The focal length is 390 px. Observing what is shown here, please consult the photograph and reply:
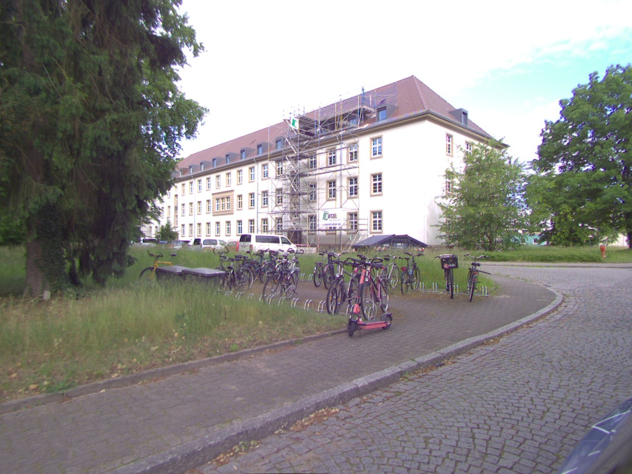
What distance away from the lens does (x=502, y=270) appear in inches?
781

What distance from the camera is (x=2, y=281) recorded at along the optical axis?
1136 cm

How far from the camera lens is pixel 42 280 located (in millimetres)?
7998

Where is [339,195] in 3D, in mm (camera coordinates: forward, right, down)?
(41563, 2385, -4190)

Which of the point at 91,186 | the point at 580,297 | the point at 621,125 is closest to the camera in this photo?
the point at 91,186

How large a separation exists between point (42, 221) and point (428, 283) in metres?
10.2

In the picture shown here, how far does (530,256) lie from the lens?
2777cm

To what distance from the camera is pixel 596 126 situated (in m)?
38.2

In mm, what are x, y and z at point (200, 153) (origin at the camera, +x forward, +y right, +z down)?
(76766, -23111, -16082)

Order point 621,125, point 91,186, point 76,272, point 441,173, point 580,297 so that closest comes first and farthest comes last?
1. point 91,186
2. point 76,272
3. point 580,297
4. point 441,173
5. point 621,125

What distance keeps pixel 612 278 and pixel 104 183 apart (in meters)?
17.3

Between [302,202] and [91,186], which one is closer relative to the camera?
[91,186]

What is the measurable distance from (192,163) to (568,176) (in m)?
58.6

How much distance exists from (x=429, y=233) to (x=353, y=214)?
8.43 metres

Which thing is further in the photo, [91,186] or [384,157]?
[384,157]

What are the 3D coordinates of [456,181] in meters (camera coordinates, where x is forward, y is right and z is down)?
(31.89, 11.08, -4.22)

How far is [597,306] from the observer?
9.50m

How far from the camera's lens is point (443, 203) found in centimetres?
3638

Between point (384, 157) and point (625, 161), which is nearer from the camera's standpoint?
point (384, 157)

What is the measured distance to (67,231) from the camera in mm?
9675

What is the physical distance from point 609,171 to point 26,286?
42.5 metres

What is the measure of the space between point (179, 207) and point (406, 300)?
64347mm

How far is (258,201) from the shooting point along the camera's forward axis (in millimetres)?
51566
